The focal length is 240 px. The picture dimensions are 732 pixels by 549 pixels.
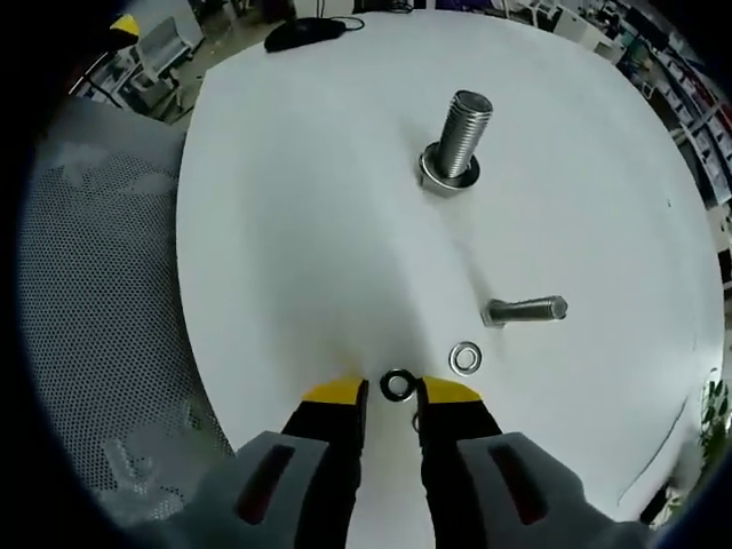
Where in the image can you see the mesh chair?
(96,297)

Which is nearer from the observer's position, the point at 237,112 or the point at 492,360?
the point at 492,360

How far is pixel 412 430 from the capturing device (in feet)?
0.38

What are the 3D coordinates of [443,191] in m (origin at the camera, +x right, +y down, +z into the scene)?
(0.036, -0.049, 0.136)

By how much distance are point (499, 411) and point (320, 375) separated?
0.357ft

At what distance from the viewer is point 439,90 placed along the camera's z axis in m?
0.17

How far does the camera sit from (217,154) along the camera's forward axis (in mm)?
156

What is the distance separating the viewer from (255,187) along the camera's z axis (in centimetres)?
14.7

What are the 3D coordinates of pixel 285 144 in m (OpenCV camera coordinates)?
(-0.074, -0.098, 0.154)

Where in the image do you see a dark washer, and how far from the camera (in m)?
(387, 383), 0.123 m

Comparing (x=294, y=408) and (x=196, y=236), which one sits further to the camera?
(x=196, y=236)

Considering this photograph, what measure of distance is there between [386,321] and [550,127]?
0.771 feet

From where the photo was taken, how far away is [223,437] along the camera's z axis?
0.12 m

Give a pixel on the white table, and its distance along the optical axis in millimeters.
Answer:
(297, 229), 140 millimeters

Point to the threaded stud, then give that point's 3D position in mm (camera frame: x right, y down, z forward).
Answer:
(462, 135), at (38, -65, 96)

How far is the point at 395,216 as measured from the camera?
0.461ft

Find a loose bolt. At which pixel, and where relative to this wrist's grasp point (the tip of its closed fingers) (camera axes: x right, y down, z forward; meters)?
(526, 310), offset (0.049, -0.040, -0.040)

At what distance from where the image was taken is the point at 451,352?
0.12 metres

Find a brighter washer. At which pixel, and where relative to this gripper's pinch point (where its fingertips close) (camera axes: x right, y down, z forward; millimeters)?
[464,357], offset (35, -8, -3)

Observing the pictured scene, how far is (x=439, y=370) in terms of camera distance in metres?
0.12

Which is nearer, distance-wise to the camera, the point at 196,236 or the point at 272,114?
the point at 196,236

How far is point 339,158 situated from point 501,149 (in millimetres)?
122

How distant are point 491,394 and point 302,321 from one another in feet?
0.39
